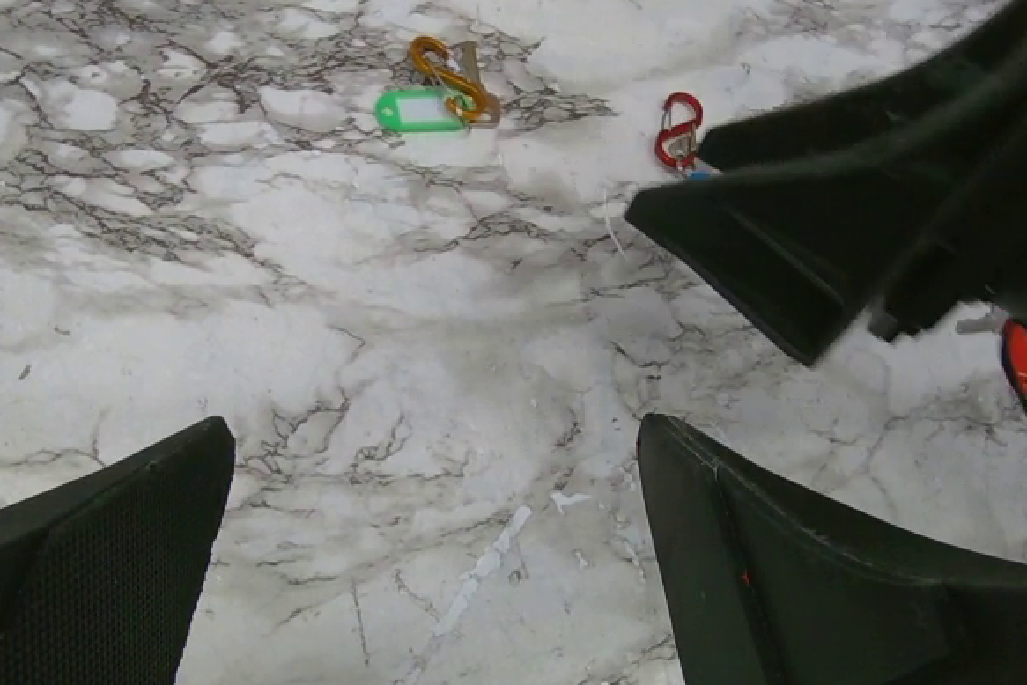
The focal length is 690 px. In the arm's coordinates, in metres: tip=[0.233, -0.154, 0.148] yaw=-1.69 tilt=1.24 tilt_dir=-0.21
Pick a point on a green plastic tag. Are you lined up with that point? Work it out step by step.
Green plastic tag: pixel (406, 111)
Spot straight below the gripper: (360, 509)
Error right in the image ≈ 0.013 m
Error up in the image ≈ 0.189 m
Image right, in the arm's axes = (cos(yaw), sin(yaw)) = (cos(-1.69), sin(-1.69)) = (-0.119, -0.993)
Image up, in the arm's axes = (-sin(yaw), cos(yaw)) = (0.993, -0.119)
Move = error right × image right + error up × image up = 0.013 × (-0.119, -0.993) + 0.189 × (0.993, -0.119) = (0.186, -0.035) m
New position = tip + move = (0.233, -0.154) + (0.186, -0.035) = (0.419, -0.189) m
Distance to move = √(0.186² + (-0.035)²) = 0.189 m
Lined up (within 0.02 m)? 0.189 ≥ 0.02, so no
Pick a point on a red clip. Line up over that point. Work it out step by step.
Red clip: pixel (672, 159)
Spot straight below the gripper: (360, 509)
Error right in the image ≈ 0.154 m
Error up in the image ≈ 0.184 m
Image right, in the arm's axes = (cos(yaw), sin(yaw)) = (cos(-1.69), sin(-1.69)) = (-0.119, -0.993)
Image up, in the arm's axes = (-sin(yaw), cos(yaw)) = (0.993, -0.119)
Move = error right × image right + error up × image up = 0.154 × (-0.119, -0.993) + 0.184 × (0.993, -0.119) = (0.164, -0.175) m
New position = tip + move = (0.233, -0.154) + (0.164, -0.175) = (0.397, -0.329) m
Distance to move = √(0.164² + (-0.175)²) = 0.240 m
Lined up before moving (within 0.02 m)? 0.240 ≥ 0.02, so no
